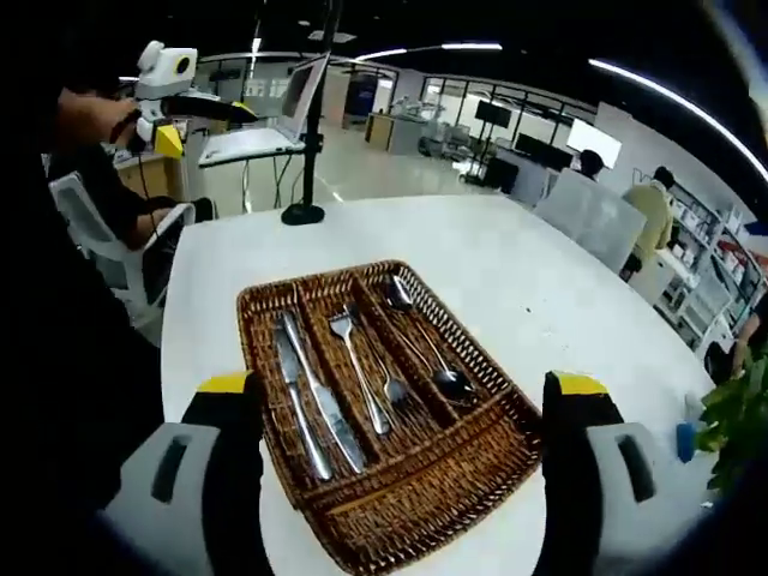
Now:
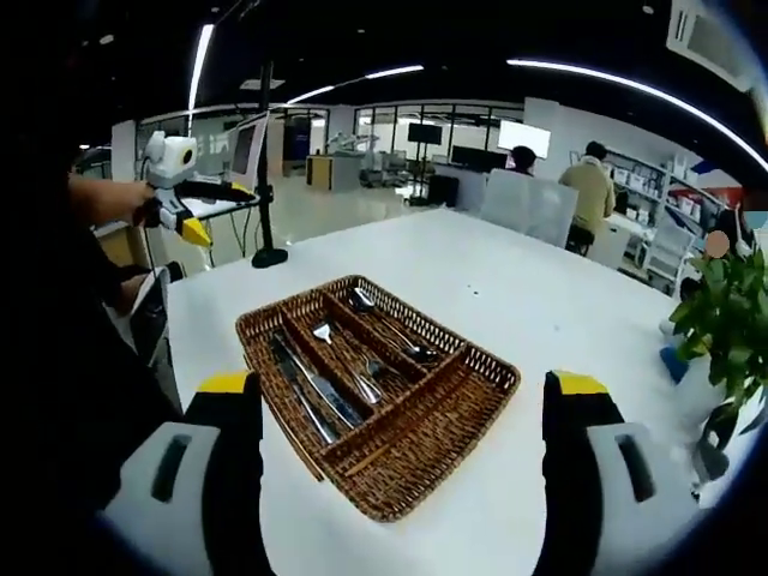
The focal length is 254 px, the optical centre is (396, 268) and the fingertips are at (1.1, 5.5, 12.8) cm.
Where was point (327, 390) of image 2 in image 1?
[330, 408]
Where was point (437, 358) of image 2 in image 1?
[473, 397]
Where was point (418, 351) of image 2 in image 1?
[452, 379]
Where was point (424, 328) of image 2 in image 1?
[465, 349]
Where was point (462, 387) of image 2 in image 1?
[488, 433]
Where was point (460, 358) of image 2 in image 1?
[498, 401]
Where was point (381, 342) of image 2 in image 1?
[410, 360]
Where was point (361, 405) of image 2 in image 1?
[364, 437]
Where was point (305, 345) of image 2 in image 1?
[316, 341]
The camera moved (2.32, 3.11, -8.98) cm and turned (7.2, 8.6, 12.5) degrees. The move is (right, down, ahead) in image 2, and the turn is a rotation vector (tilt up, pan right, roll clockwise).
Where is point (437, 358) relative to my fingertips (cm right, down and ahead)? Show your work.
Same point in image 1: (473, 397)
Lens distortion: too large to triangulate
Estimated depth ≈ 35.3 cm
Right of the camera ≈ 6.0 cm
Down from the camera ≈ 13.1 cm
From the fingertips = (right, down, depth) − fingertips = (6.0, 13.1, 35.3) − (1.1, 5.5, 12.8) = (4.9, 7.6, 22.5) cm
Between the fingers? no
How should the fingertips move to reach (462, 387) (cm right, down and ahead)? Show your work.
Same point in image 1: (488, 433)
Lens distortion: too large to triangulate
Estimated depth ≈ 31.7 cm
Right of the camera ≈ 9.2 cm
Down from the camera ≈ 16.4 cm
From the fingertips = (right, down, depth) − fingertips = (9.2, 16.4, 31.7) − (1.1, 5.5, 12.8) = (8.1, 10.9, 18.9) cm
Between the fingers? no
